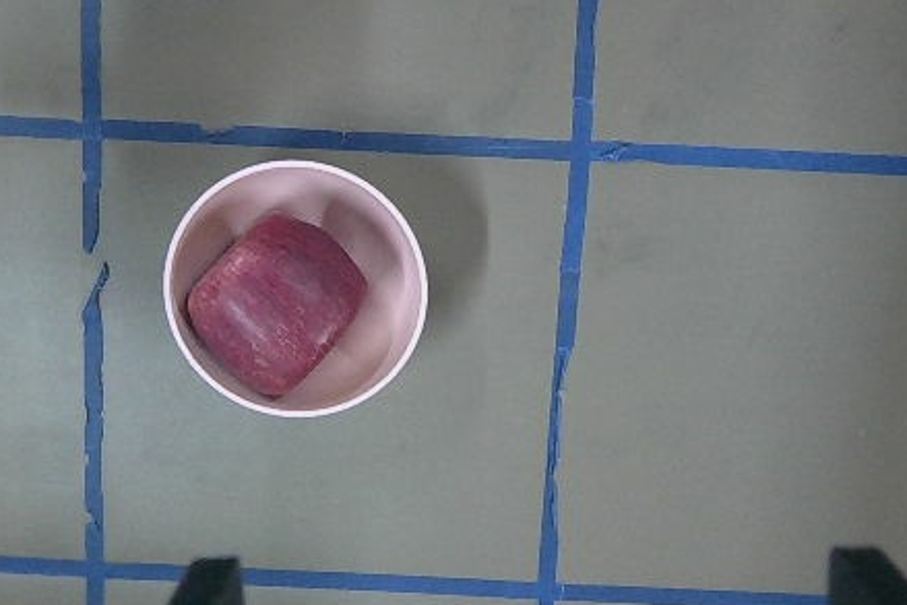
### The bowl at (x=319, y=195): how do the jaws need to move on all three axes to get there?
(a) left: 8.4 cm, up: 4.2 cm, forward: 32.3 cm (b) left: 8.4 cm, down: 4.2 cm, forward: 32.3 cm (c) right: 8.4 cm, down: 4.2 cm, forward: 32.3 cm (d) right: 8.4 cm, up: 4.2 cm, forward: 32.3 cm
(a)

